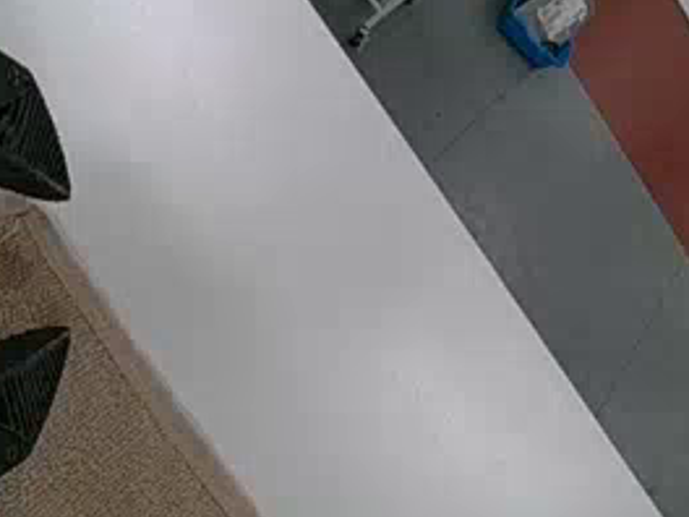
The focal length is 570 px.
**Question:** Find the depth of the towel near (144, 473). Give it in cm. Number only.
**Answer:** 19.6

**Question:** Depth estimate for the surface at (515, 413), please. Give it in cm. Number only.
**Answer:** 30.5

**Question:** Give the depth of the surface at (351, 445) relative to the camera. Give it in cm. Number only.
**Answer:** 24.7

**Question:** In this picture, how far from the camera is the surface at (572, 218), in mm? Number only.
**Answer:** 1746

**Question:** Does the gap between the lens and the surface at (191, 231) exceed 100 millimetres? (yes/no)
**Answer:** yes

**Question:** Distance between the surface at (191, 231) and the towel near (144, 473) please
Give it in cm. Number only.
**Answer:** 9.4

